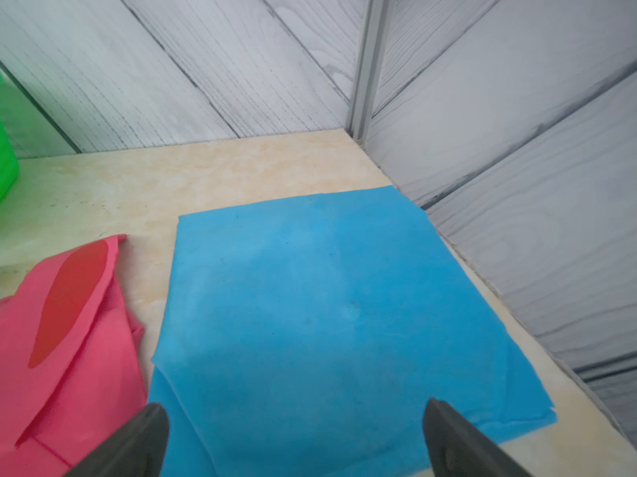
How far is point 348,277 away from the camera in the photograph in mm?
209

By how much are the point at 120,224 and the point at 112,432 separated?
7.16 inches

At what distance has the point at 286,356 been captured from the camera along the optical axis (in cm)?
16.1

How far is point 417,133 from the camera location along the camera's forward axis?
36.3 centimetres

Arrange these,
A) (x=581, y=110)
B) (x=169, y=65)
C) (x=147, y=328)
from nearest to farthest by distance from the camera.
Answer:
(x=147, y=328) < (x=581, y=110) < (x=169, y=65)

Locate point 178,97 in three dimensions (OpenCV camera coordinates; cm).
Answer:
(-19.3, -18.0, 36.2)

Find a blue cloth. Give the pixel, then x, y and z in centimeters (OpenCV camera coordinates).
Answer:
[333,309], at (1.0, 4.7, 18.8)

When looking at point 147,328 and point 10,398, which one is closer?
point 10,398

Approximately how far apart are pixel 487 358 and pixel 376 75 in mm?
369

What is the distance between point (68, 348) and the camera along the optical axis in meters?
0.15

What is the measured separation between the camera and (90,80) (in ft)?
1.05

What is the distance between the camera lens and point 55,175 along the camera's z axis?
294 millimetres

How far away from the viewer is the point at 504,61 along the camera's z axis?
10.37 inches

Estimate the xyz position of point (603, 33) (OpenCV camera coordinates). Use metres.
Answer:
(0.191, -0.129, 0.206)

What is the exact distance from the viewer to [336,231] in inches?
9.68

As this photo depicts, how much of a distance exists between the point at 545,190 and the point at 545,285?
7.5 cm

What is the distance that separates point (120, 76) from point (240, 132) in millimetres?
160

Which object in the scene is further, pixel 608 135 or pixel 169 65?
pixel 169 65
